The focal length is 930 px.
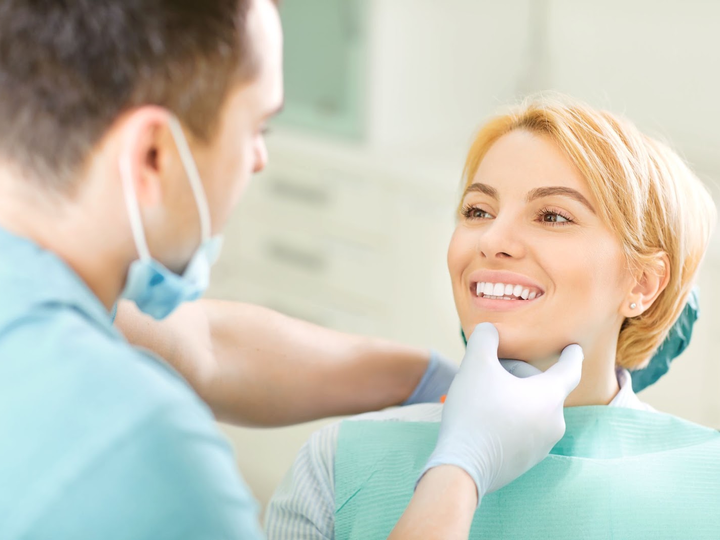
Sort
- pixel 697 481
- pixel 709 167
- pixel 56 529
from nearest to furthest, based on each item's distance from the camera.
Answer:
1. pixel 56 529
2. pixel 697 481
3. pixel 709 167

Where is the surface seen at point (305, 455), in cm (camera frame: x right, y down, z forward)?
(-8, 29, 143)

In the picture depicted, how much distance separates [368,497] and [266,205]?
7.17ft

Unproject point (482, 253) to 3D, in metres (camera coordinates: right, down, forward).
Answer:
(0.19, -0.03, 1.41)

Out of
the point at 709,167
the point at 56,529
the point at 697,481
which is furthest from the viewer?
the point at 709,167

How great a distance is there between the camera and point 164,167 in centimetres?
93

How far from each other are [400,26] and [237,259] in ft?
3.62

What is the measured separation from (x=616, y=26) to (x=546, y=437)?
237cm

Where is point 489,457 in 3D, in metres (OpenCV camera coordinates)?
(0.16, 0.23, 1.15)

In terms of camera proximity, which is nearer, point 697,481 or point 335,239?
point 697,481

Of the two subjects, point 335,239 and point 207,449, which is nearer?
point 207,449

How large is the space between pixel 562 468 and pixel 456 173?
1.75 meters

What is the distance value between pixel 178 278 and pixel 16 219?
173 millimetres

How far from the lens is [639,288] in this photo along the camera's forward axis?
1449mm

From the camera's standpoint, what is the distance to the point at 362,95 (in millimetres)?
3232

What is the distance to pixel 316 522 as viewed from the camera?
1.35 meters

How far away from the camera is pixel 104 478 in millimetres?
777

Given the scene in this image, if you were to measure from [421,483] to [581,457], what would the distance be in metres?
0.36

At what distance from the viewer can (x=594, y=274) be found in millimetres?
1384

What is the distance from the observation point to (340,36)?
129 inches

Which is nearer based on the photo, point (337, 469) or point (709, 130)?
point (337, 469)

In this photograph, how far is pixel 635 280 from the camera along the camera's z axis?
1.43 metres

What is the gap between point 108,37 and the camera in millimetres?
865
